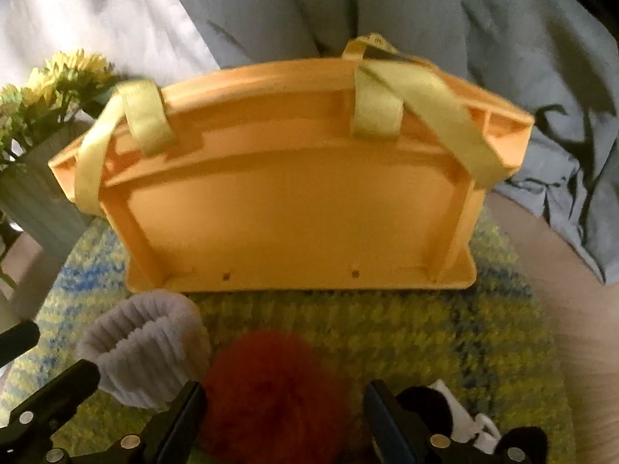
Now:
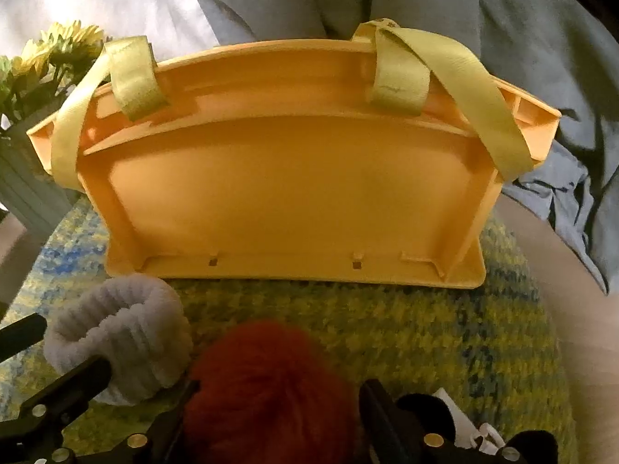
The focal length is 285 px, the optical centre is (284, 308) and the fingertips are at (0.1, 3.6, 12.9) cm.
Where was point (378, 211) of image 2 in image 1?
[370, 225]
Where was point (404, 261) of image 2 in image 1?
[398, 267]
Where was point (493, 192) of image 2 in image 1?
[476, 199]
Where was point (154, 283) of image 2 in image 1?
[175, 297]
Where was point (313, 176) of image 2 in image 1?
[310, 198]
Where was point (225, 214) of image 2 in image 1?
[234, 234]
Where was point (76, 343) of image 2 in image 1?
[107, 354]
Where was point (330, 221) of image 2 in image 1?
[328, 237]
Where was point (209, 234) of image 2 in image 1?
[221, 253]
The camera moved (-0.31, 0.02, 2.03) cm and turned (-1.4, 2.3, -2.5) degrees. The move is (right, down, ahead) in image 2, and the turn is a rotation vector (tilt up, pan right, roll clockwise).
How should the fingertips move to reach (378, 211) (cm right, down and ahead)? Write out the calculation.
In image 1: (370, 225)
Lens distortion: too large to triangulate
Depth ~ 14.0 cm
Right of the camera ~ 5.0 cm
Down from the camera ~ -5.2 cm
From the fingertips = (right, down, depth) - fingertips = (5.0, -5.2, 14.0) - (0.1, 3.6, 12.9) = (4.9, -8.8, 1.1) cm
Would closing now pinch that exact spot? no
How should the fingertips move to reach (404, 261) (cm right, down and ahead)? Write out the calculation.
In image 1: (398, 267)
Lens distortion: too large to triangulate
Depth ~ 16.9 cm
Right of the camera ~ 7.7 cm
Down from the camera ~ -3.0 cm
From the fingertips = (right, down, depth) - fingertips = (7.7, -3.0, 16.9) - (0.1, 3.6, 12.9) = (7.6, -6.6, 4.0) cm
Would closing now pinch that exact spot? no
